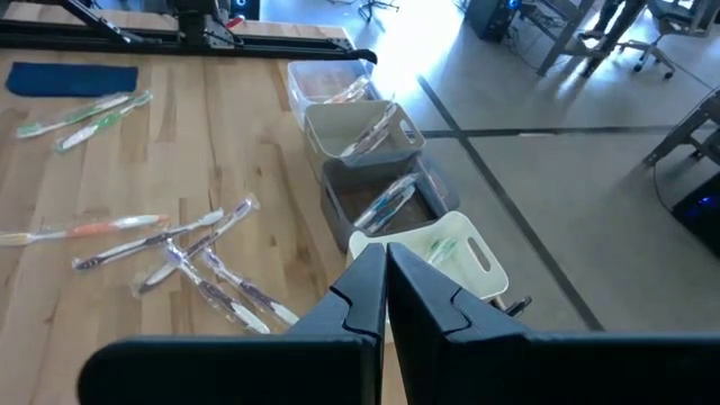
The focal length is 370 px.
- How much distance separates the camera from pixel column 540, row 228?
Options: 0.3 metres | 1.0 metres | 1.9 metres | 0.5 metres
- 1.9 metres
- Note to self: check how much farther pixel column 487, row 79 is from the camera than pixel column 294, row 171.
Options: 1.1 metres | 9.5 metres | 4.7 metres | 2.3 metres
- 2.3 metres
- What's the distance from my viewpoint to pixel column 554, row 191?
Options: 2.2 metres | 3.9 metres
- 2.2 metres
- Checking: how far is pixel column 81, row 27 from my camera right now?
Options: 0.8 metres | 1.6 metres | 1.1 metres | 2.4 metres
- 0.8 metres
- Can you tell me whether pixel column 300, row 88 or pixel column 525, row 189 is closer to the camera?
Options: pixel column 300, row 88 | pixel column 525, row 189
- pixel column 300, row 88
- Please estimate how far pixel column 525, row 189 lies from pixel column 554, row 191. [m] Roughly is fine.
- 0.2 metres
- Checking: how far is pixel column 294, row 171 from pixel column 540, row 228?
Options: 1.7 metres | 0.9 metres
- 1.7 metres
